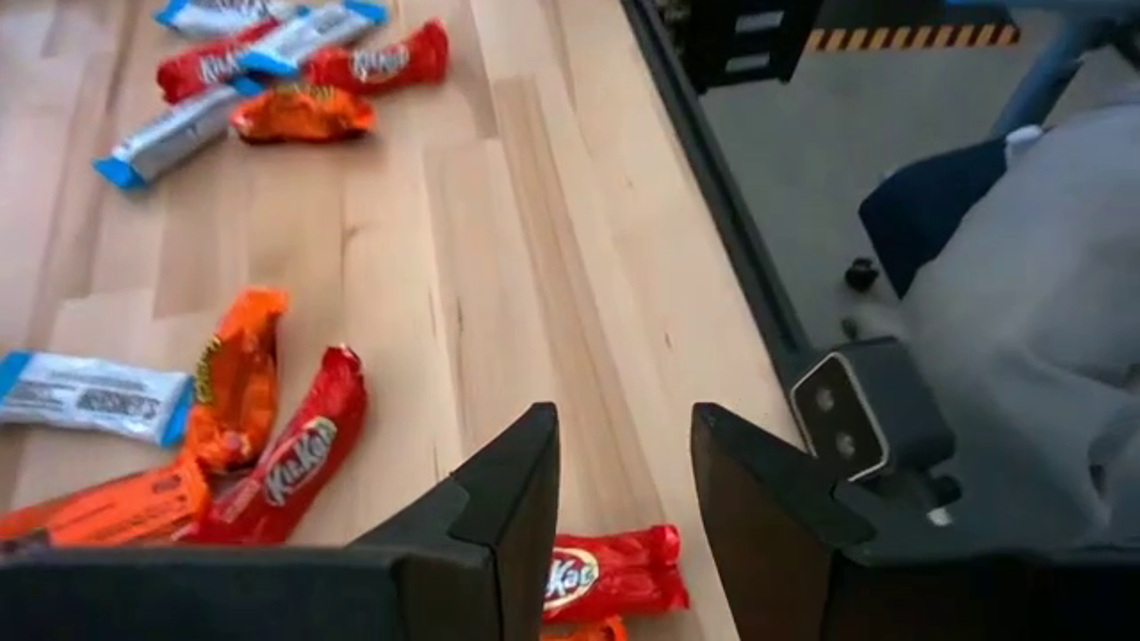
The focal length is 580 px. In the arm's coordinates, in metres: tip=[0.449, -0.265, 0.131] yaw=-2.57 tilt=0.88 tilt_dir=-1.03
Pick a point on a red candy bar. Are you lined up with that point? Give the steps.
Red candy bar: at (606, 574)
Spot straight below the gripper: (591, 542)
Offset right in the picture ≈ 0.006 m
Offset up in the picture ≈ -0.011 m
Picture right, in the arm's axes = (cos(yaw), sin(yaw)) = (cos(-2.57), sin(-2.57)) = (-0.841, -0.541)
Picture up, in the arm's axes = (-sin(yaw), cos(yaw)) = (0.541, -0.841)
Move = offset right · picture right + offset up · picture up = 0.006 · (-0.841, -0.541) + (-0.011) · (0.541, -0.841) = (-0.011, 0.006) m
Target = tip + move = (0.449, -0.265) + (-0.011, 0.006) = (0.438, -0.259) m
Distance to move = √((-0.011)² + 0.006²) = 0.013 m
Lined up (within 0.02 m)? 0.013 < 0.02, so yes
